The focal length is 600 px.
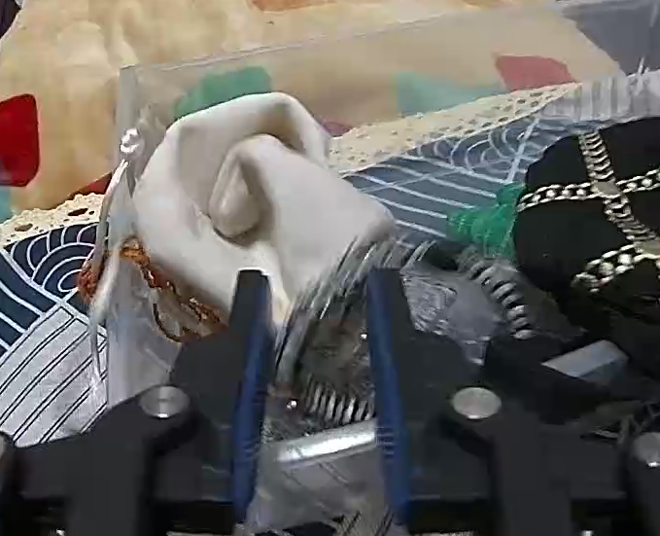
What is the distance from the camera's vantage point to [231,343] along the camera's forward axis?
3.86 inches

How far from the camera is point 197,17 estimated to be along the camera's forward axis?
1.854ft

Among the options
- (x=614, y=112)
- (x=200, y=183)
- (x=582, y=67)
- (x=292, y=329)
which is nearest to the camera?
(x=292, y=329)

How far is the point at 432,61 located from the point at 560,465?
203 millimetres

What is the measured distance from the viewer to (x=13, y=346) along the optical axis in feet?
0.731

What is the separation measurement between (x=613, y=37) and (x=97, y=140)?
1.414ft

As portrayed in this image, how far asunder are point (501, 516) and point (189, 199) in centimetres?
10.3

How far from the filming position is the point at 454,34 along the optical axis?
0.233 meters

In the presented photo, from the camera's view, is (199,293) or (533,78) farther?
(533,78)

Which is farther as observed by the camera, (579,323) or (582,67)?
(582,67)

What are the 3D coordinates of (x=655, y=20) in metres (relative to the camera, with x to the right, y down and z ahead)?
(0.162, -0.113, 0.243)

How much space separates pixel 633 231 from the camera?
0.135 meters

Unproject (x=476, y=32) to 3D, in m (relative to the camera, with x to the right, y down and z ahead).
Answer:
(0.064, -0.098, 0.235)

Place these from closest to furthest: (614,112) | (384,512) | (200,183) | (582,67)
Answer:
(200,183) → (384,512) → (582,67) → (614,112)

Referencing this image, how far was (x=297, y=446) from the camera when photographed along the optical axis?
0.390 ft

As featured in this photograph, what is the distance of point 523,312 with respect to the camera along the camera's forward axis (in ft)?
0.461

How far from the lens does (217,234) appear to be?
141 mm

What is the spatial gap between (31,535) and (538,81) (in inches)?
10.85

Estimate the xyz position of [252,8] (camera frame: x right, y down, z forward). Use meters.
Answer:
(-0.082, -0.267, 0.576)

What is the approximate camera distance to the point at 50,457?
0.075m

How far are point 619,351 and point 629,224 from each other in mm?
36

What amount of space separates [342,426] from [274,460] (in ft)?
0.061

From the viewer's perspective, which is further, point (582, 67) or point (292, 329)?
point (582, 67)
